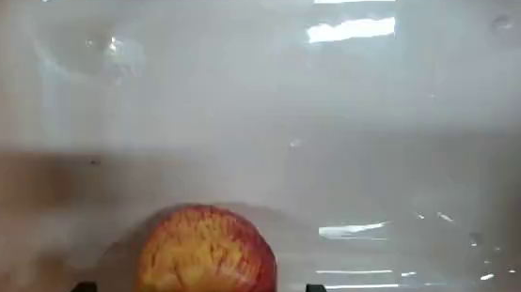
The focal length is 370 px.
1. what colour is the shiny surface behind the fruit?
It's a pale greyish white.
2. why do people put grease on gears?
Grease cuts friction and wear between the teeth as they mesh.
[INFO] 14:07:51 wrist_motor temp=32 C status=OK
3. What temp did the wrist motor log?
The wrist motor logged 32 C.
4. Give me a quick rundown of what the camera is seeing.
An apple sits at the bottom of the frame, partly cut off by the lower edge. Around it is a pale, glossy surface with bright light reflections, mostly on the right. Two small dark tips poke in at the bottom edge on either side of the apple, likely the gripper's fingers.
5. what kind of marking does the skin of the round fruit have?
Streaks and mottled patches
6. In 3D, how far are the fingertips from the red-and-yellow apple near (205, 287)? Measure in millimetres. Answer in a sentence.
The red-and-yellow apple near (205, 287) is 15 millimeters away.
